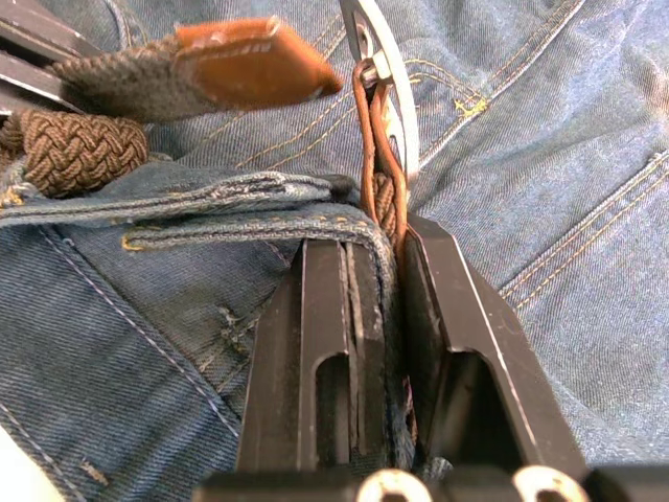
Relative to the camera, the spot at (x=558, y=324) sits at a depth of 5.7in.
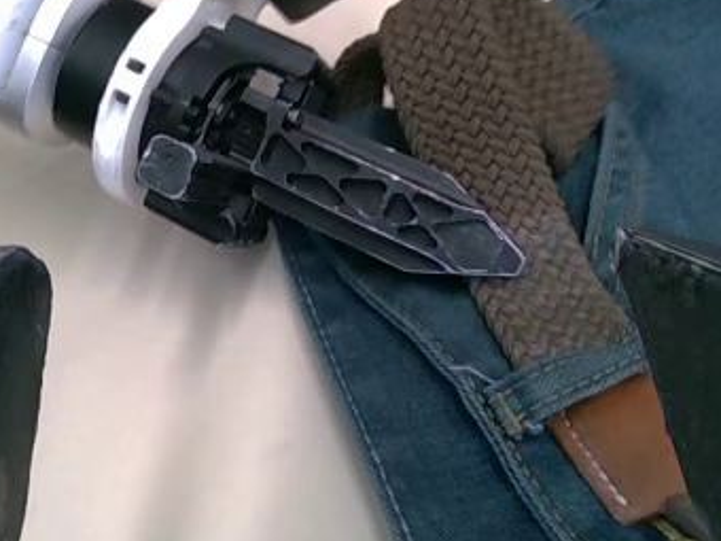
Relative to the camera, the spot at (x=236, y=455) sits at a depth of 8.4in.
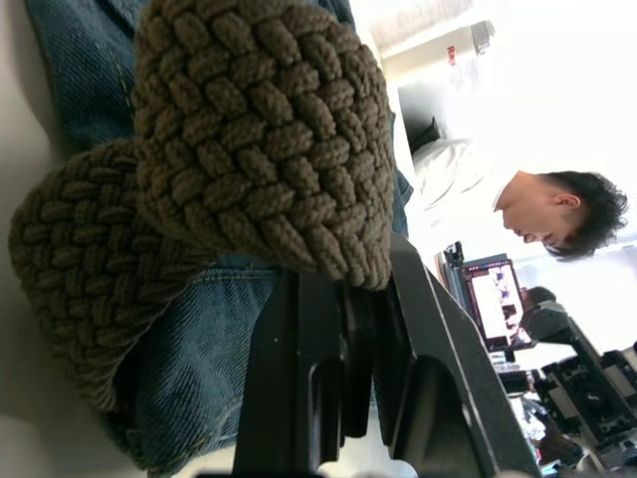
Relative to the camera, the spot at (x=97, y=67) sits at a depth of 4.3in.
